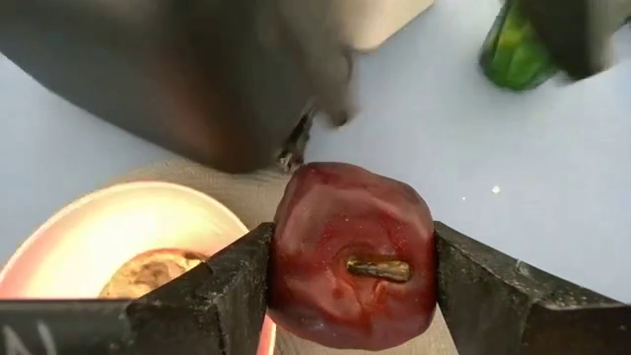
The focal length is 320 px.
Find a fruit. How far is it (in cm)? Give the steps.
Location: (351, 300)
Endpoints: (272, 251), (436, 261)
Span in the image = √((436 − 272)² + (261 − 251)²) = 164 px
True span ≈ 4.8 cm
Distance = focal length × true span / span in the image = 320 × 4.8 / 164 = 9.4 cm
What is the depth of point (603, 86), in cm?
28.9
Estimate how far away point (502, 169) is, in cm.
26.7
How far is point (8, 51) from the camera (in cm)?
22.3
